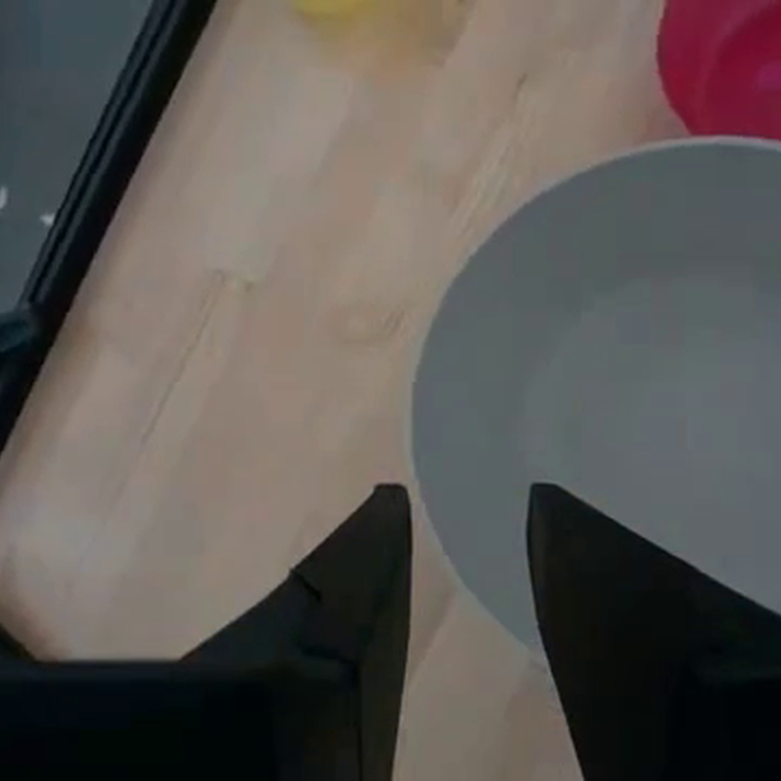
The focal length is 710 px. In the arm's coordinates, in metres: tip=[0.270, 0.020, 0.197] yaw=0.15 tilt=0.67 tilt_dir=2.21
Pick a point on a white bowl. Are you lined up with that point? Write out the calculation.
White bowl: at (723, 354)
Spot straight below the gripper: (609, 544)
Gap right in the picture ~ 0.048 m
Gap up in the picture ~ 0.064 m
Picture right, in the arm's axes = (cos(yaw), sin(yaw)) = (cos(0.15), sin(0.15)) = (0.989, 0.149)
Picture up, in the arm's axes = (-sin(yaw), cos(yaw)) = (-0.149, 0.989)
Move = gap right * picture right + gap up * picture up = 0.048 * (0.989, 0.149) + 0.064 * (-0.149, 0.989) = (0.038, 0.070) m
New position = tip + move = (0.270, 0.020) + (0.038, 0.070) = (0.308, 0.090) m
Length of the move = sqrt(0.038**2 + 0.070**2) = 0.080 m
Lined up (within 0.02 m)? 0.080 >= 0.02, so no
